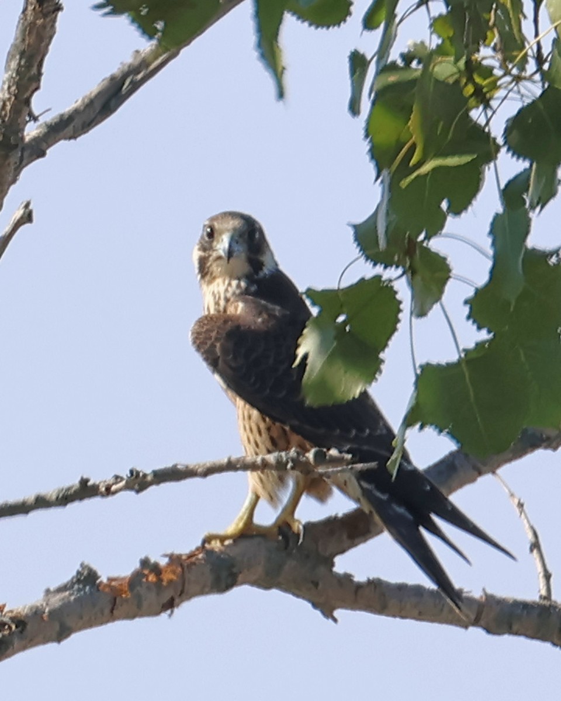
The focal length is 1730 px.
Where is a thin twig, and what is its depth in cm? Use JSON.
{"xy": [533, 544], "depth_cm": 143.5}
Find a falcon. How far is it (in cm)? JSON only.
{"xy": [283, 410], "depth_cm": 164.6}
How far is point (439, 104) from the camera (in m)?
0.833
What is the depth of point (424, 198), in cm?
84.4
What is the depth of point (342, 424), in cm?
162.6
